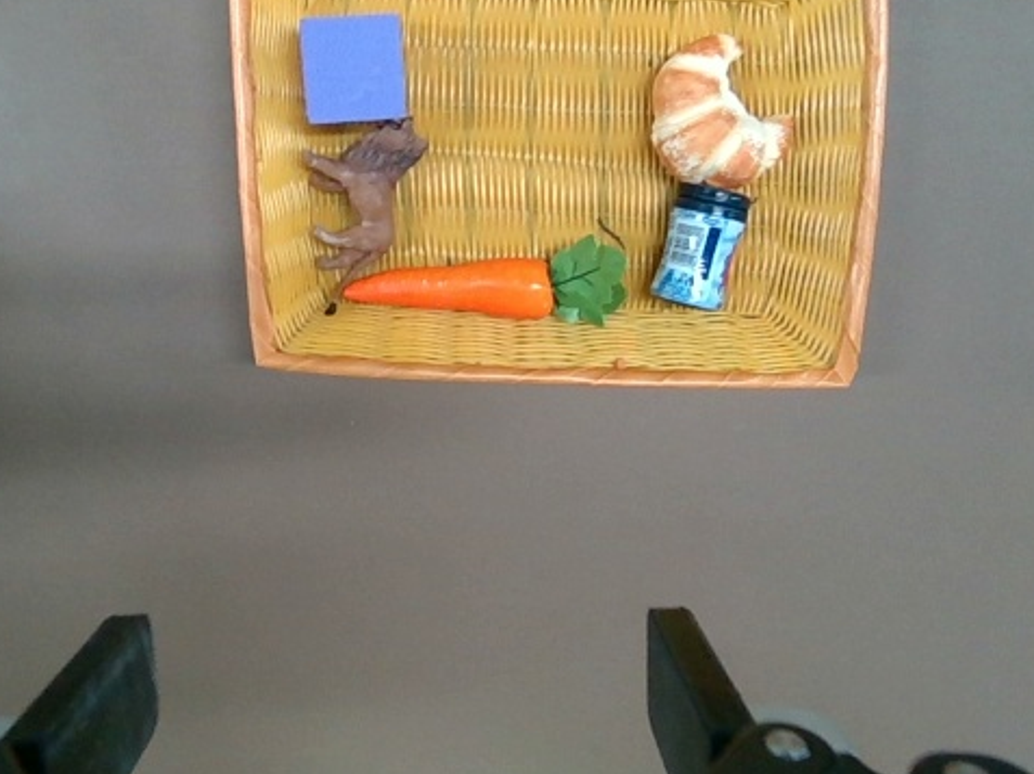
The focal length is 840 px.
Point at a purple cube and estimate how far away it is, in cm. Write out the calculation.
Pixel: (352, 70)
Edge pixels: (350, 13), (357, 121)
Apparent size = √((357 − 350)² + (121 − 13)²) = 108 px
True size ≈ 6.3 cm
Distance = focal length × true size / apparent size = 840 × 6.3 / 108 = 49.0 cm
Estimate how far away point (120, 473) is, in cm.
61.3
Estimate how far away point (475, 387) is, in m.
0.604
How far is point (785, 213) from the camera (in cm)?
57.7
